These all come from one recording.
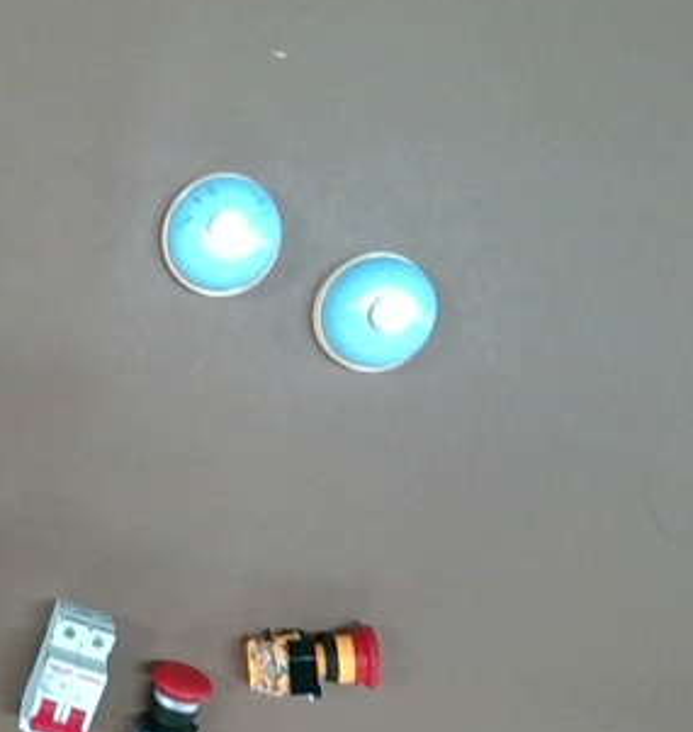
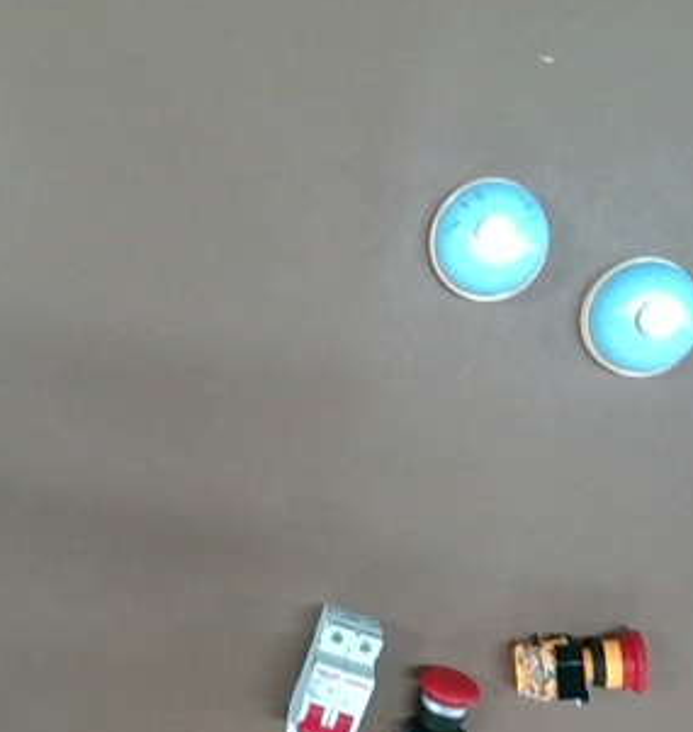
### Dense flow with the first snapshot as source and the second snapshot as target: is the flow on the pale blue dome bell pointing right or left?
right

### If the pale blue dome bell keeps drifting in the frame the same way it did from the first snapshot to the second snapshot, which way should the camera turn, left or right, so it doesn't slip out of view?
right

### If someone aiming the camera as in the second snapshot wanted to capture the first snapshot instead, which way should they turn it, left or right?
right

